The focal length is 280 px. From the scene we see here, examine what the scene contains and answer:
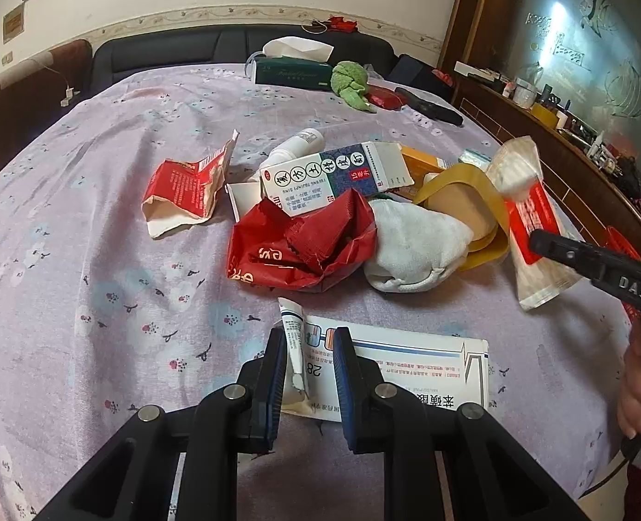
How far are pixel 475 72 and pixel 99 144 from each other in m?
1.389

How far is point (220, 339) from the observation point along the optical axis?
13.2 cm

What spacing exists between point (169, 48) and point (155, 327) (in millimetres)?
1668

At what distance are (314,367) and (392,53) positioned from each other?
5.686ft

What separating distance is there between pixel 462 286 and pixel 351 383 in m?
0.147

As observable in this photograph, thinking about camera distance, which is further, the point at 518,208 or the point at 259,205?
the point at 518,208

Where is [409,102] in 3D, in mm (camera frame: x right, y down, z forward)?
(188, -327, 505)

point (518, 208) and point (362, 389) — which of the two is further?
point (518, 208)

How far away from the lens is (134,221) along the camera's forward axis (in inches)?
6.74

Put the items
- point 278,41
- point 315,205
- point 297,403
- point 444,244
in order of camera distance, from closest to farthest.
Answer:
point 297,403 → point 444,244 → point 315,205 → point 278,41

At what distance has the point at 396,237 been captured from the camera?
0.152 m

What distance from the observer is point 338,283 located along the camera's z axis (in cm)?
17.1

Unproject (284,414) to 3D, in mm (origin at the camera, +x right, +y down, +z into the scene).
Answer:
(-15, 68, 112)

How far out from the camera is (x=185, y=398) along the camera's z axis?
10.7cm

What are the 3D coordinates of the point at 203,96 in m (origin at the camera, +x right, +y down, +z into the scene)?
(-0.187, -0.268, 0.378)

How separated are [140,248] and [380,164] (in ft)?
0.545

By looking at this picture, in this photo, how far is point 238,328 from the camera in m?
0.139

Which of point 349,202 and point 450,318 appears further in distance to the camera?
point 450,318

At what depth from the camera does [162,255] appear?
0.523 feet

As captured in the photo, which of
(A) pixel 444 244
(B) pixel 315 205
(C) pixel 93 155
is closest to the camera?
(A) pixel 444 244

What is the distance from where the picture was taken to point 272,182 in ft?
0.537

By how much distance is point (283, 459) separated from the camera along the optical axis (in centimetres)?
9.8

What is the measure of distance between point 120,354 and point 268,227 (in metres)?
0.106
